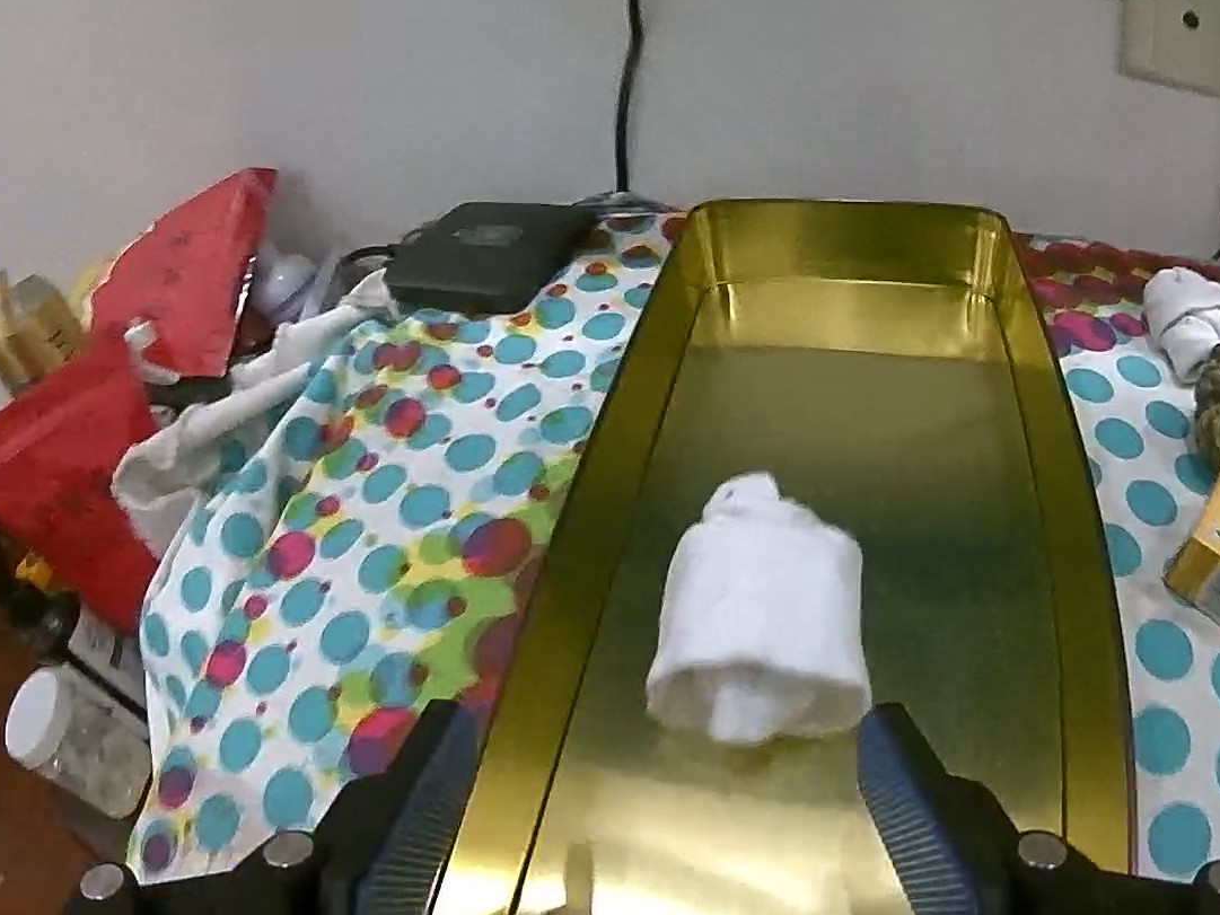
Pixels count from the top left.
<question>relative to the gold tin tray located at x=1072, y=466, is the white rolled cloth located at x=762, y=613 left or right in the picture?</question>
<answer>Left.</answer>
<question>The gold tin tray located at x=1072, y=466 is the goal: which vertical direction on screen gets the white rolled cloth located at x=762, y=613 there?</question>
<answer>Up.</answer>
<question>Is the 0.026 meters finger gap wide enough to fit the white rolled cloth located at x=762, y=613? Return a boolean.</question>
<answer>False</answer>
